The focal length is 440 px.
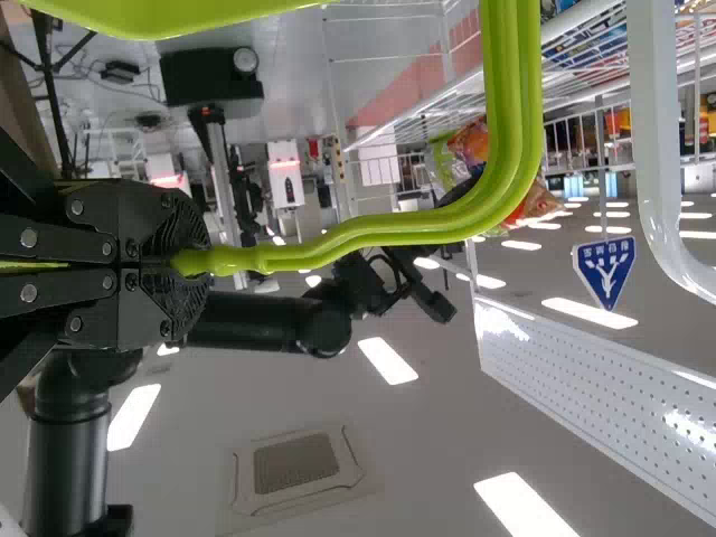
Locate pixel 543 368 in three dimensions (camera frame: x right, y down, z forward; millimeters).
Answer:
(336, 189, 792)

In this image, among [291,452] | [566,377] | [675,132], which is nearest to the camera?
[675,132]

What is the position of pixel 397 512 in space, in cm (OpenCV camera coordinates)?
(22.7, 139.9, 245.1)

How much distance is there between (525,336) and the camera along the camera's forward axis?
82.6cm

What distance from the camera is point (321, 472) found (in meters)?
2.79

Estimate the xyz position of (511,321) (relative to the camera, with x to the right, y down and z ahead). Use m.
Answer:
(0.304, 0.113, 0.864)

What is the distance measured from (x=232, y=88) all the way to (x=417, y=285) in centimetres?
250.5

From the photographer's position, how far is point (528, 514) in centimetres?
232.5

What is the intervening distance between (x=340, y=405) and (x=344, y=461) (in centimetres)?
74.2

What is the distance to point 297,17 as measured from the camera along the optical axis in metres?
2.51

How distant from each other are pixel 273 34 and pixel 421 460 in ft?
9.35

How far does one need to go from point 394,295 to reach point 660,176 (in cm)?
42.9

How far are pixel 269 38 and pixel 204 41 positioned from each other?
0.40 metres

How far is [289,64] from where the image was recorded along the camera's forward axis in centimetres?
329.3

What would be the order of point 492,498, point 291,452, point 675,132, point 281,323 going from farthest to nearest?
1. point 291,452
2. point 492,498
3. point 281,323
4. point 675,132

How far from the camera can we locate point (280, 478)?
279.8 cm

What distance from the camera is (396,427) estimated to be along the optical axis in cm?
322.9

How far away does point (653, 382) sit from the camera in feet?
1.84

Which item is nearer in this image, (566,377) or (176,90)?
(566,377)

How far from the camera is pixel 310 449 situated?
3054mm

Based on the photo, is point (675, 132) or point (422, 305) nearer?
point (675, 132)

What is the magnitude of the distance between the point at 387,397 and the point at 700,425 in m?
3.28

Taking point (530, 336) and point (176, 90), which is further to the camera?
point (176, 90)
